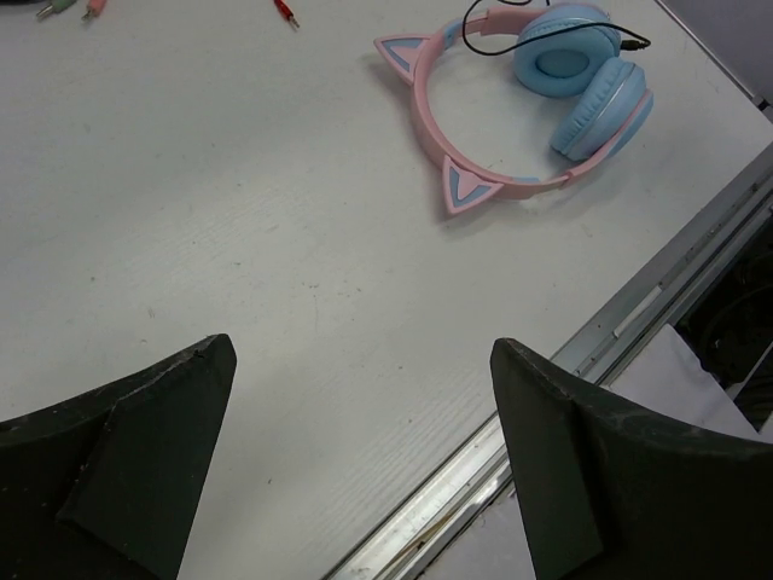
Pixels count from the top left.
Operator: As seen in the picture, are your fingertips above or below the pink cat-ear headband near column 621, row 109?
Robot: below
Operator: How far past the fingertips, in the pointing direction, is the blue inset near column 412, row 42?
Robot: 0.352 metres
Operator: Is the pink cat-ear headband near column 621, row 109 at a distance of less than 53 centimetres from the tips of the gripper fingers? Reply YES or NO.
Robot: YES
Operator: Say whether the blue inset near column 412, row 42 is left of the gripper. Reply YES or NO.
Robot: NO
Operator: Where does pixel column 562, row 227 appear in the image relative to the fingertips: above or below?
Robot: above
